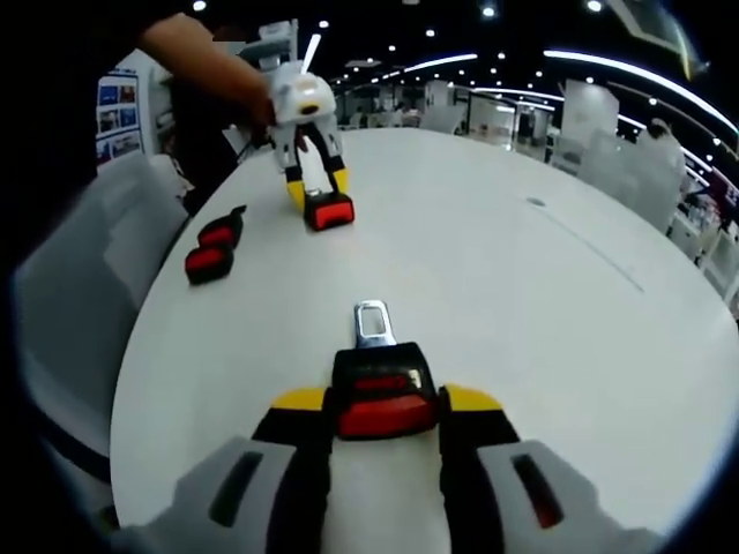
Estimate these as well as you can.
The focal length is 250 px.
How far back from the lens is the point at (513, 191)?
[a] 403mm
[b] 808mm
a
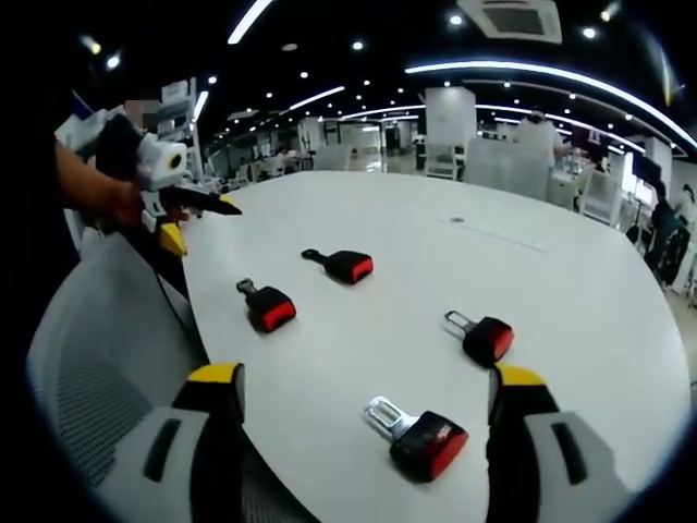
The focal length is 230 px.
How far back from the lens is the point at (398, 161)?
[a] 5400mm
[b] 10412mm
a
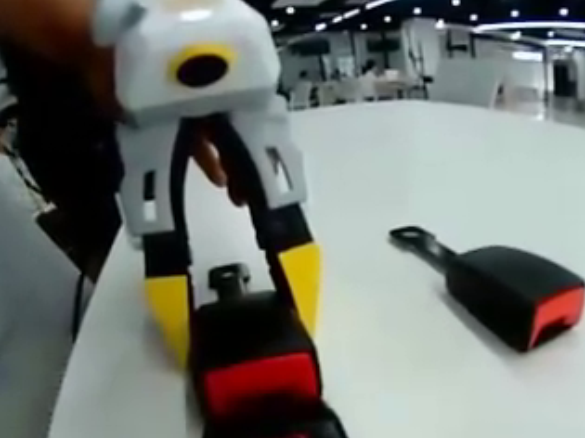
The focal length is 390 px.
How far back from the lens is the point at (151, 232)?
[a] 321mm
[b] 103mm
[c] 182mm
c
